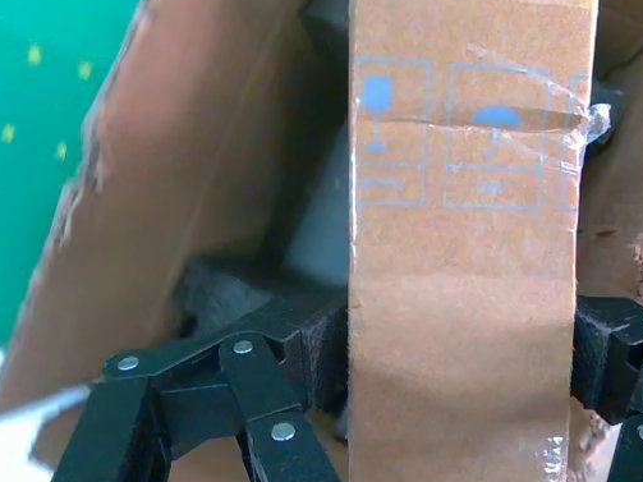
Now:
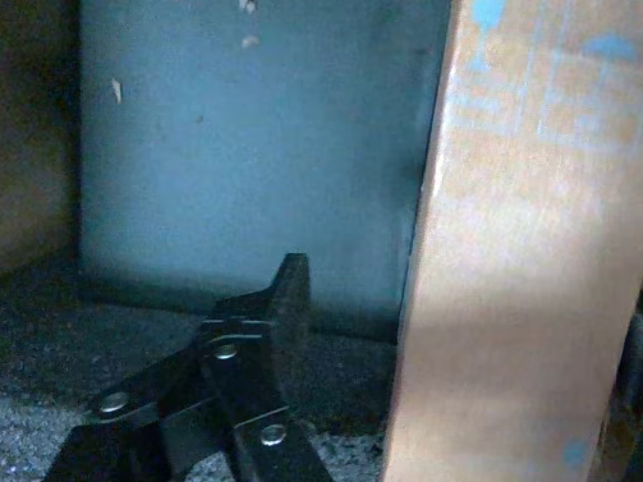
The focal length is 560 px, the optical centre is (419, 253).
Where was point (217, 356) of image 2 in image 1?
on the gripper
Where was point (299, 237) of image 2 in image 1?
hidden
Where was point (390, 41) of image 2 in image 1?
hidden
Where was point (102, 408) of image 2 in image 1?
on the gripper
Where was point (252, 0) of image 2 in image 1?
hidden
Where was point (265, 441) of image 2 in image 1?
on the gripper
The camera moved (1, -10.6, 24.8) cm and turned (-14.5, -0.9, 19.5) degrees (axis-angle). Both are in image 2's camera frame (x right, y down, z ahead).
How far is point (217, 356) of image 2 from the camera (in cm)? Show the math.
Match in image 1: it moves with the camera, so can't triangulate
Depth by eye ≈ 10.7 cm
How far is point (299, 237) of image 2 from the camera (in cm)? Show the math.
Match in image 1: hidden, so can't triangulate
Depth by eye ≈ 27.4 cm
